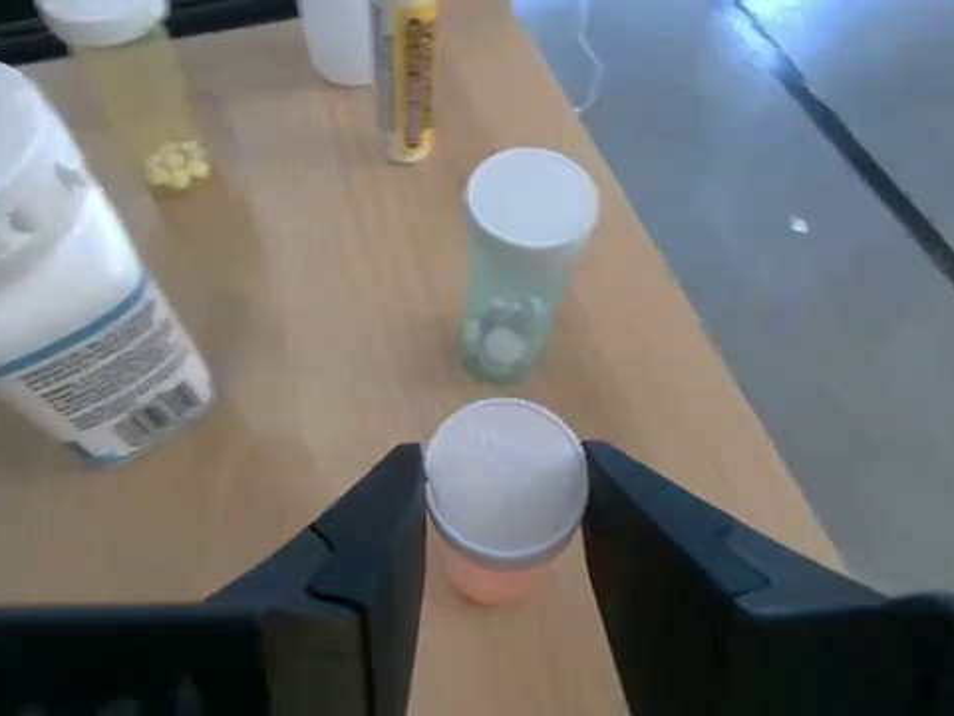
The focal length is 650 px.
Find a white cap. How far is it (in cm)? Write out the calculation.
Location: (507, 484)
Edges: (506, 398), (506, 569)
Apparent size = 569 - 398 = 171 px
True size ≈ 2.7 cm
Distance = focal length · true size / apparent size = 650 · 2.7 / 171 = 10.3 cm
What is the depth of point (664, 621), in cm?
7.2
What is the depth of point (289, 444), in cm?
17.1
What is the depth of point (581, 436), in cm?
17.3
